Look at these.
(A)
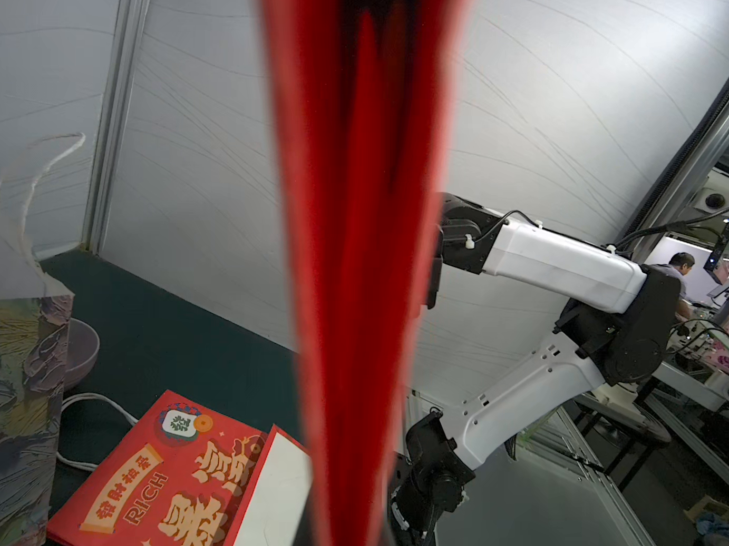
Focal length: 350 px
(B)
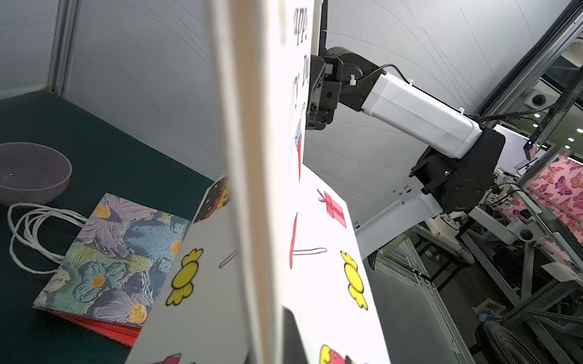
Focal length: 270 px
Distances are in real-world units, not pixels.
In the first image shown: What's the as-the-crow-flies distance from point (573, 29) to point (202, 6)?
About 654 millimetres, straight-line.
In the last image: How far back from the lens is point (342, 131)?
I'd estimate 746 millimetres.
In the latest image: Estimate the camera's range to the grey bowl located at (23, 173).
Looks like 426 millimetres.
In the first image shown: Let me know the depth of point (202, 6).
633 millimetres, roughly.
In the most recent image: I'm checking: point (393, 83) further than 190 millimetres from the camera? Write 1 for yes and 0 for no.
1
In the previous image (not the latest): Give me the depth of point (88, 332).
Estimated at 464 millimetres.
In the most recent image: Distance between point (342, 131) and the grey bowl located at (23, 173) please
Roughly 676 millimetres in a straight line.
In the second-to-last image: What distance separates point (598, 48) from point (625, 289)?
~433 millimetres
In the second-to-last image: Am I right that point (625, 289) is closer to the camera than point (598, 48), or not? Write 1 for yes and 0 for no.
1
